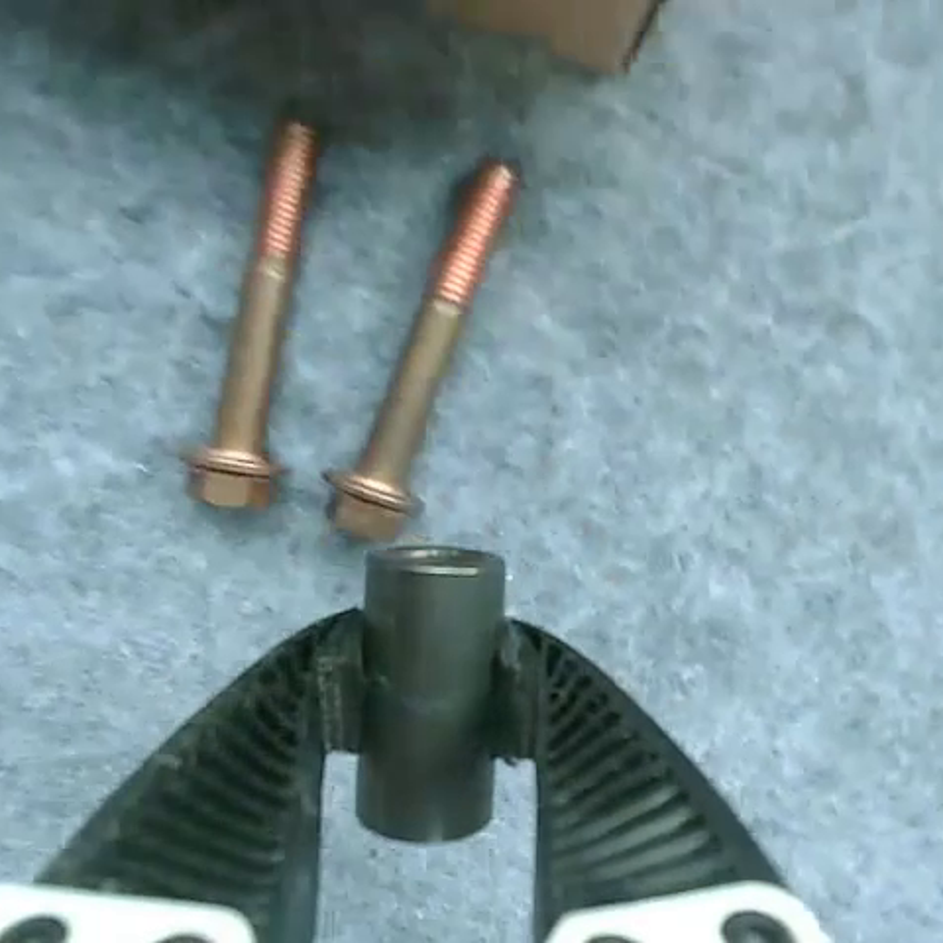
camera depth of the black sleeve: 113 millimetres.
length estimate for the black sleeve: 38 millimetres.
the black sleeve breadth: 17 millimetres.
